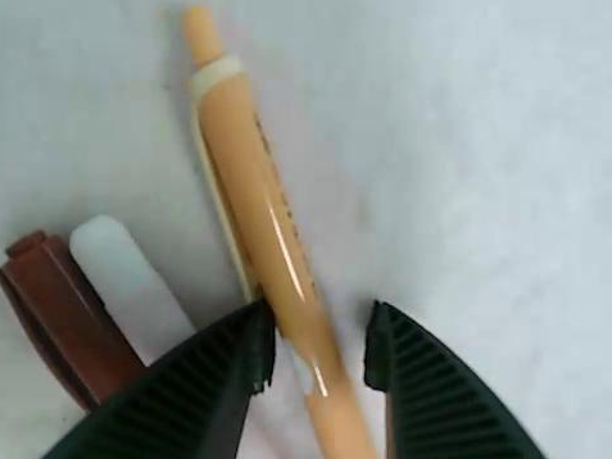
Give me the depth of pixel (91, 132).
Options: 124 millimetres | 218 millimetres
Answer: 124 millimetres
Could you estimate how far the white pen located at (126, 275) is from the camera?
Options: 227 millimetres | 732 millimetres | 126 millimetres | 408 millimetres
Answer: 126 millimetres
distance from camera to the brown pen located at (64, 313)?
Options: 81 millimetres | 297 millimetres | 124 millimetres | 192 millimetres
Answer: 124 millimetres
